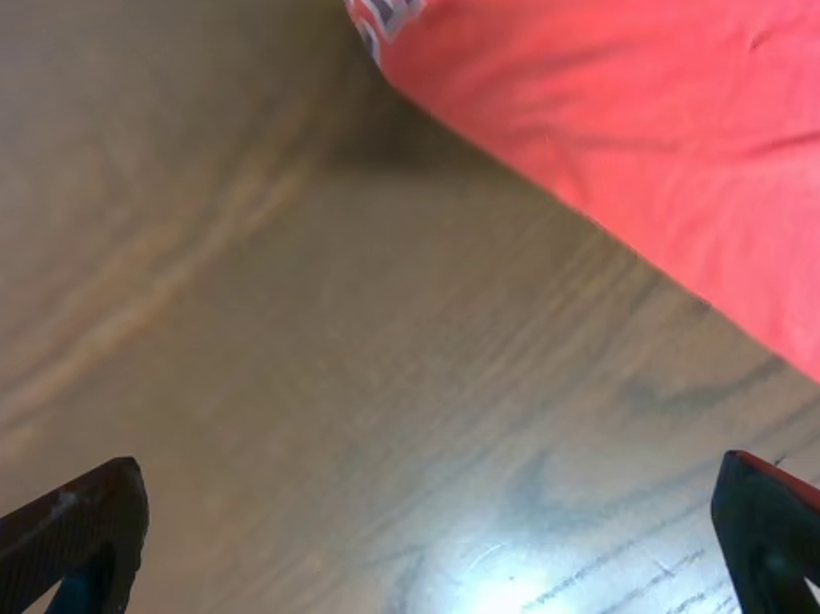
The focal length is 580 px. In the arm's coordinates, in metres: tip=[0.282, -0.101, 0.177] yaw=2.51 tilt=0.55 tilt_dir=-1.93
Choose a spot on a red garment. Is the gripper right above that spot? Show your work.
Red garment: at (747, 113)
Where the gripper would land: (488, 401)
Gap right in the image: about 0.119 m
Gap up in the image: about 0.133 m
Image right, in the arm's axes = (cos(yaw), sin(yaw)) = (cos(2.51), sin(2.51)) = (-0.807, 0.590)
Image up, in the arm's axes = (-sin(yaw), cos(yaw)) = (-0.590, -0.807)
Move = gap right * image right + gap up * image up = 0.119 * (-0.807, 0.590) + 0.133 * (-0.590, -0.807) = (-0.175, -0.037) m
Goal = tip + move = (0.282, -0.101) + (-0.175, -0.037) = (0.107, -0.138) m
Length of the move = sqrt((-0.175)^2 + (-0.037)^2) = 0.179 m
Lined up (within 0.02 m)? 0.179 >= 0.02, so no
